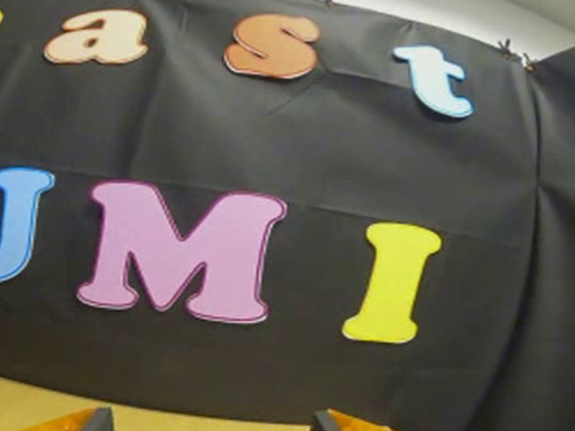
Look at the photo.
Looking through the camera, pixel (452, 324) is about 79 cm away.
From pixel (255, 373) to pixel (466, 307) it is 50 cm.
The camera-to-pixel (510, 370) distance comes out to 78 cm.
